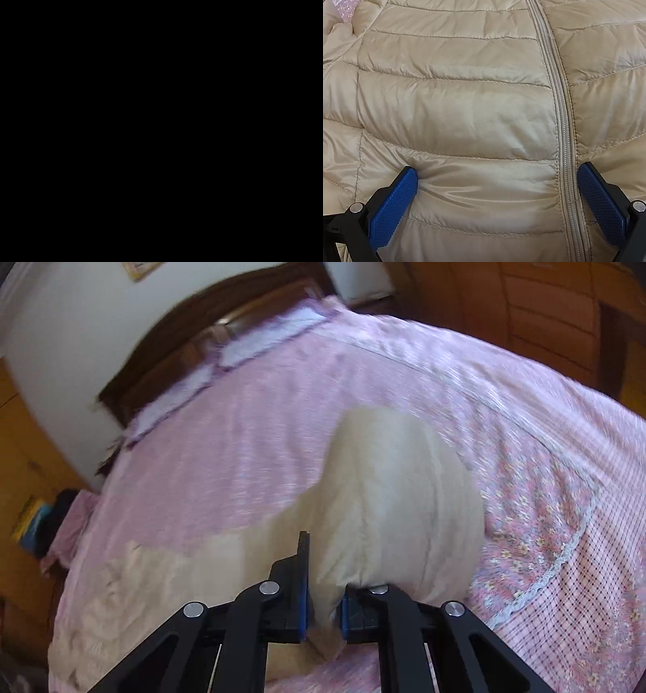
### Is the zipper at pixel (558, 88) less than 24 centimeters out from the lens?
Yes

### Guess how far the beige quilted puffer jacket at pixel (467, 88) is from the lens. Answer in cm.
10.7 centimeters

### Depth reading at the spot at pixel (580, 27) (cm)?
12.0 centimeters

